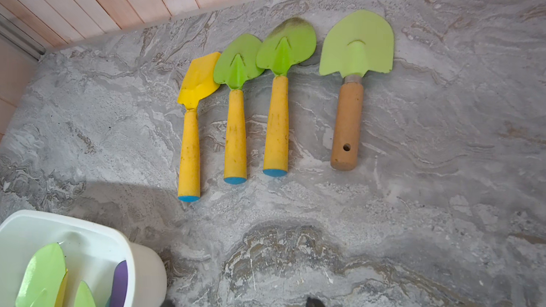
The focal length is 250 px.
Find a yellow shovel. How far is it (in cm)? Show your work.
Location: (199, 84)
Endpoints: (179, 199), (204, 56)
Apparent size = √((204 - 179)² + (199 - 56)²) = 145 px
True size ≈ 19.2 cm
Distance = focal length × true size / apparent size = 250 × 19.2 / 145 = 33.1 cm
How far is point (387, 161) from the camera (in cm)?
23.1
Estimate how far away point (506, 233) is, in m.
0.185
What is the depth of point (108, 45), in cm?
48.7
